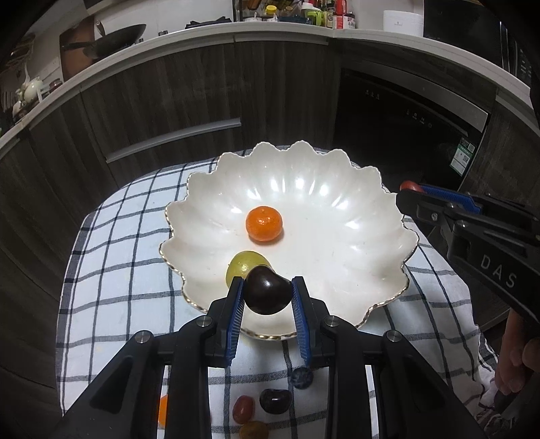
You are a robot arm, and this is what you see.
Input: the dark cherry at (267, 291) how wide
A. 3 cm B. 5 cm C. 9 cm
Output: A.
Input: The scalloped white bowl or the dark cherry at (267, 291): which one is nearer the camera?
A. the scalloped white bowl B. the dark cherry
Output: B.
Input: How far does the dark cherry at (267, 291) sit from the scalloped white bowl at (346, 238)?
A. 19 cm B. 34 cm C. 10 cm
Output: A.
